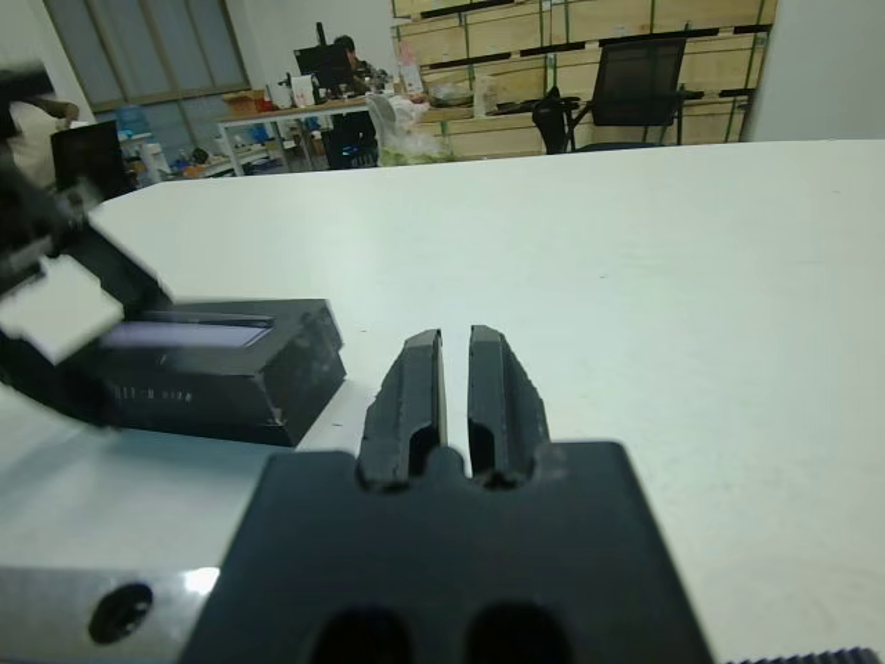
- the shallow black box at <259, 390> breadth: 61 millimetres.
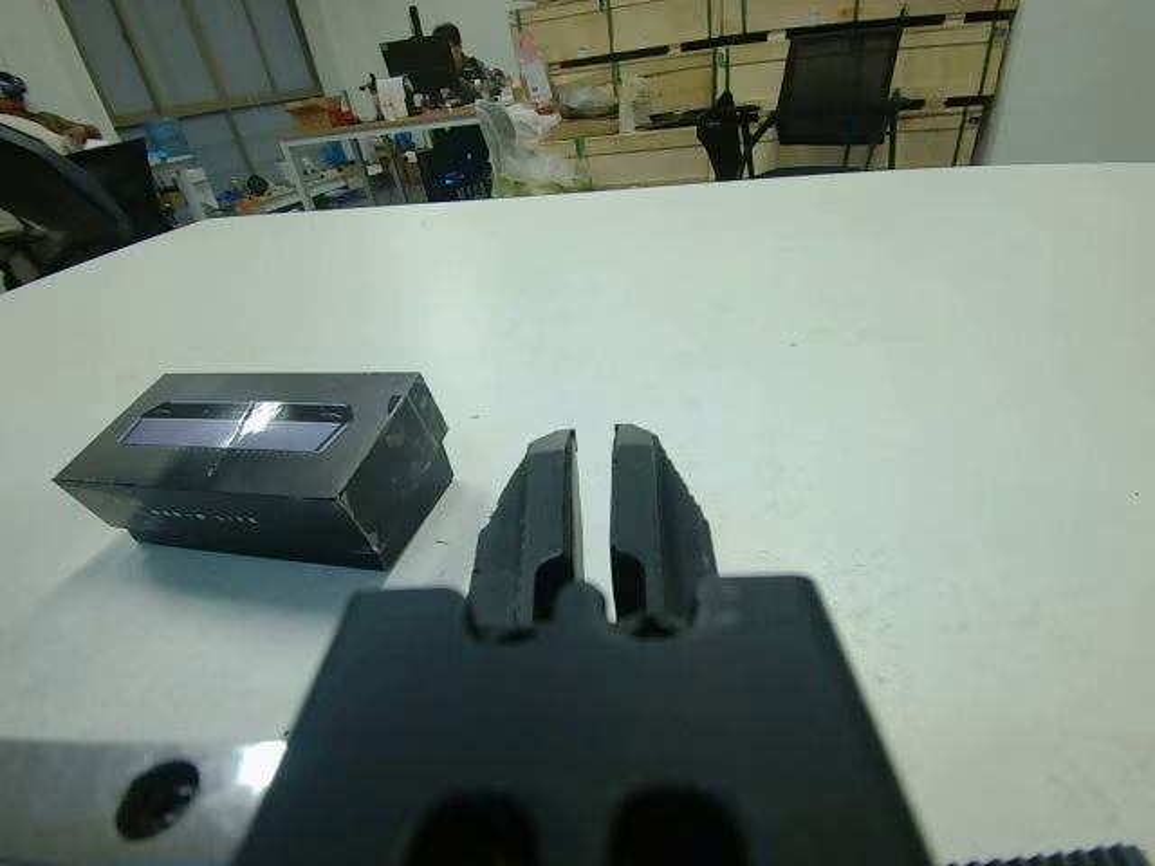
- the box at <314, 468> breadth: 62 millimetres.
